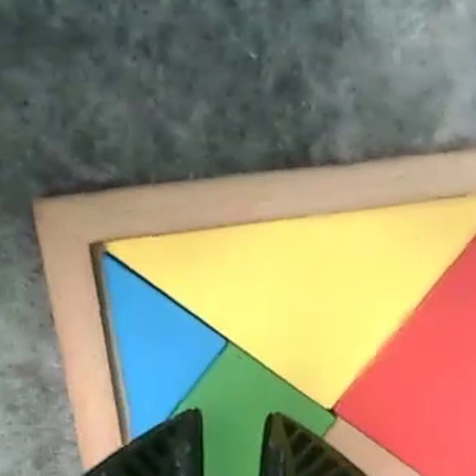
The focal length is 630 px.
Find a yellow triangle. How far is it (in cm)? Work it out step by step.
Pixel: (312, 291)
Edge pixels: (305, 218), (329, 406)
Span in pixels = sqrt((329 - 305)^2 + (406 - 218)^2) = 190 px
True span ≈ 4.8 cm
Depth = focal length * true span / span in pixels = 630 * 4.8 / 190 = 15.9 cm
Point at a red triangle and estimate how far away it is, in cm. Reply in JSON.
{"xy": [427, 399], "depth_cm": 16.9}
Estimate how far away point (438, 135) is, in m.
0.16
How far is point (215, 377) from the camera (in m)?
0.15
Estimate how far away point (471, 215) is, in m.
0.16
